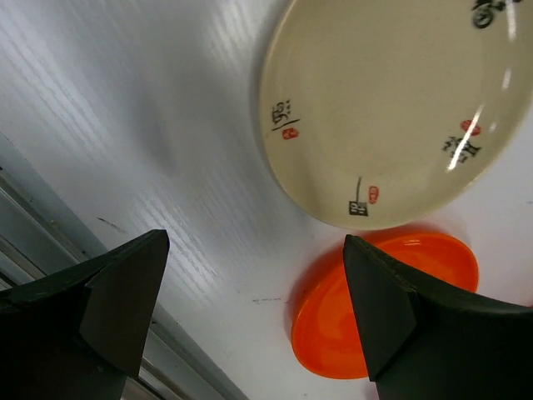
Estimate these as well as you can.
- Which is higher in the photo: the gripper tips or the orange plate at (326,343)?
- the gripper tips
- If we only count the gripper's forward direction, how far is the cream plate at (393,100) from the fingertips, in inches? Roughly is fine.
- 3 inches
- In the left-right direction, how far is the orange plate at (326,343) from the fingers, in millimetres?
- 54 millimetres to the right
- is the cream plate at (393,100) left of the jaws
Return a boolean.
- false
